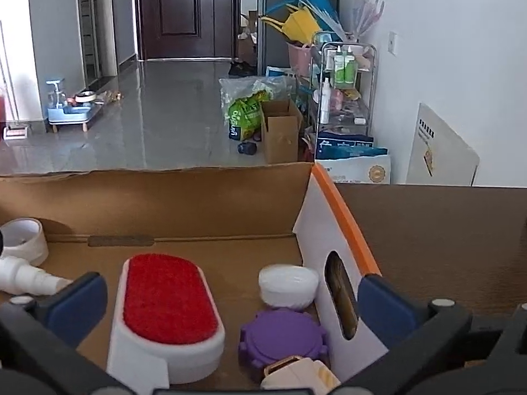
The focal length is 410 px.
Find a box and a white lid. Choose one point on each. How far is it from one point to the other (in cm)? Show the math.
Box: pixel (349, 224), depth ~ 24.3 cm
White lid: pixel (288, 285), depth ~ 27.1 cm
Difference across the image ~ 5.5 cm
Depth difference = 27.1 - 24.3 = 2.8 cm
Distance = sqrt(difference across the image**2 + depth difference**2) = sqrt(5.5**2 + 2.8**2) = 6.2 cm
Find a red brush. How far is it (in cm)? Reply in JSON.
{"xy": [172, 312], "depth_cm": 19.6}
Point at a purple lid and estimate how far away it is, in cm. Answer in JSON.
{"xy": [283, 340], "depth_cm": 22.7}
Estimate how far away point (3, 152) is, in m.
2.431
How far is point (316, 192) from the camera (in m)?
0.305
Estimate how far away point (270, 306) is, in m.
0.271
